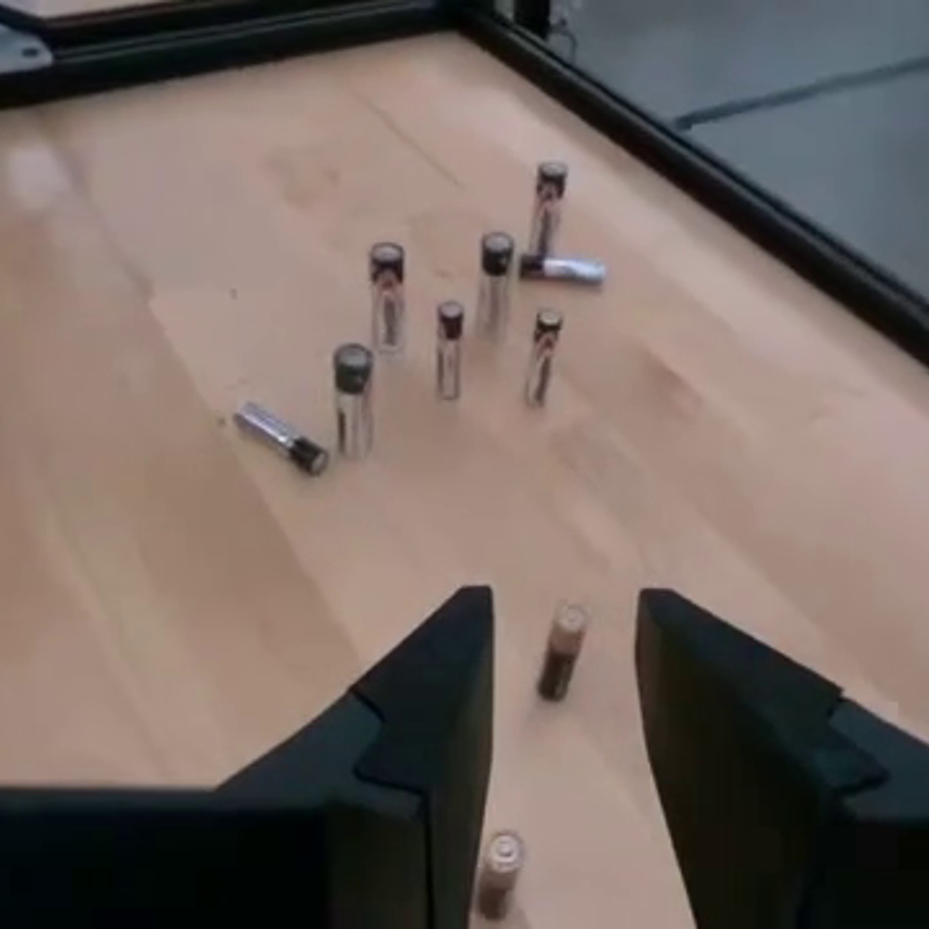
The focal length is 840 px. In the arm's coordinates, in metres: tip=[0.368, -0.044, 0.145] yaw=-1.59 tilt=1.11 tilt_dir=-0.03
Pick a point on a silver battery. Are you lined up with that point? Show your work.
Silver battery: pixel (357, 362)
Where the gripper would land if lowered straight down: (527, 888)
Offset right in the picture ≈ -0.056 m
Offset up in the picture ≈ 0.168 m
Picture right, in the arm's axes = (cos(yaw), sin(yaw)) = (cos(-1.59), sin(-1.59)) = (-0.019, -1.000)
Picture up, in the arm's axes = (-sin(yaw), cos(yaw)) = (1.000, -0.019)
Move = offset right × picture right + offset up × picture up = -0.056 × (-0.019, -1.000) + 0.168 × (1.000, -0.019) = (0.169, 0.053) m
Goal = tip + move = (0.368, -0.044) + (0.169, 0.053) = (0.537, 0.009) m
Distance to move = √(0.169² + 0.053²) = 0.177 m
Lined up (within 0.02 m)? 0.177 ≥ 0.02, so no
